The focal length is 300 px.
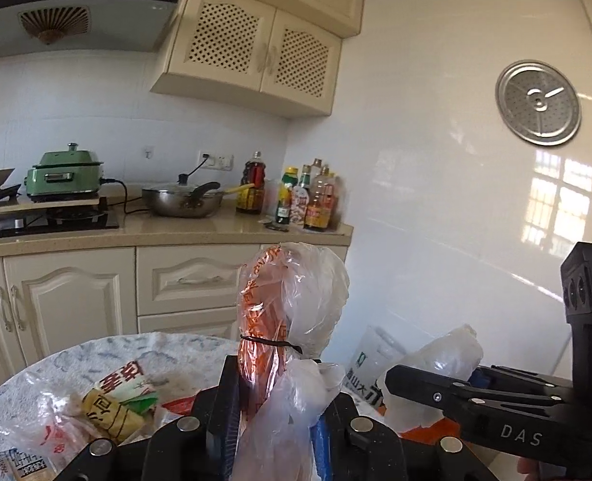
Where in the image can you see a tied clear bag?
(281, 368)

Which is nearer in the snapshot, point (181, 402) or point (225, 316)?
point (181, 402)

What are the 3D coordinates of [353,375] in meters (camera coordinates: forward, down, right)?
(1.003, 0.479, 0.215)

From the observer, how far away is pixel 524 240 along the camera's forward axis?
67.4cm

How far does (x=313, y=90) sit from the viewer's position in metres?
1.226

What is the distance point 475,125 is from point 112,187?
1355 millimetres

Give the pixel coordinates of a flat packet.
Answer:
(24, 472)

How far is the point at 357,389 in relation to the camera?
96.5 centimetres

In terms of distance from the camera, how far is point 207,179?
4.503 ft

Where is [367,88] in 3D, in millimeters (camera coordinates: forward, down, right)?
(1140, -654, 304)

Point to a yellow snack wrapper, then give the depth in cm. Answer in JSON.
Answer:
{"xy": [113, 409], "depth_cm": 23.4}

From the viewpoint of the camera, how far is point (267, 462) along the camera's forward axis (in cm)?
7.7

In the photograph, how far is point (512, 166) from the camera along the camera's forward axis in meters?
0.700

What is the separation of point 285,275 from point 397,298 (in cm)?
101.5

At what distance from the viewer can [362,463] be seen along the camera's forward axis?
59mm

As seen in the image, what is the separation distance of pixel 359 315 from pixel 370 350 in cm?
20.5

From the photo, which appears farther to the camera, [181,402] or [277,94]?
[277,94]

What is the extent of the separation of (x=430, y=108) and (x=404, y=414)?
1.040m

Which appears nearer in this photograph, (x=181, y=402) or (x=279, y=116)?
(x=181, y=402)

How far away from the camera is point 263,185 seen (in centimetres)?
134.3
